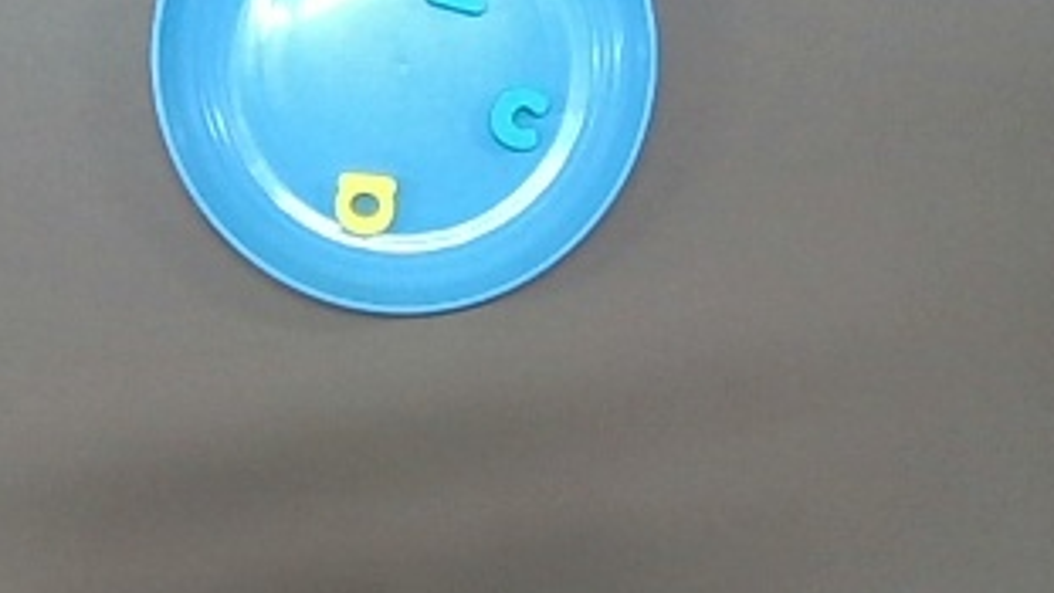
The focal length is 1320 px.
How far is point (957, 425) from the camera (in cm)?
57.1
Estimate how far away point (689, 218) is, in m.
0.551
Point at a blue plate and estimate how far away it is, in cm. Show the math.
Location: (408, 42)
Opposite edges: (154, 57), (655, 57)
Size in pixels = 655 - 154 = 501 px
True size: about 19.7 cm
Distance = focal length * true size / size in pixels = 1320 * 19.7 / 501 = 51.9 cm
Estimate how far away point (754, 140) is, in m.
0.548
